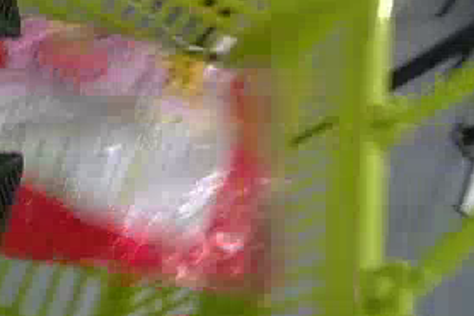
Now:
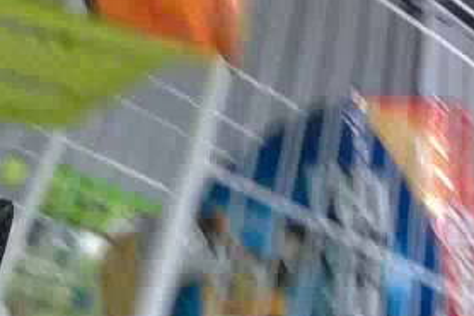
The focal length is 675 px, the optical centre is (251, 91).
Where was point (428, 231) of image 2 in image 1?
out of view
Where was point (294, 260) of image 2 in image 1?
out of view
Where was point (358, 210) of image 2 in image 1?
out of view
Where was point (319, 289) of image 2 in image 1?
out of view
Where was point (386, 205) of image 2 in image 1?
out of view
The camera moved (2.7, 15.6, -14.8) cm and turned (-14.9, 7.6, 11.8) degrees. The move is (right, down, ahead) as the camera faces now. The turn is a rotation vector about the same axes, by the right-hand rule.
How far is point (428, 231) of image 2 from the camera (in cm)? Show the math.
Match in image 1: out of view, so can't triangulate
Estimated depth ~ 42.0 cm
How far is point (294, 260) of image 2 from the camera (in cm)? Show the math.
Match in image 1: out of view, so can't triangulate
Estimated depth ~ 43.3 cm
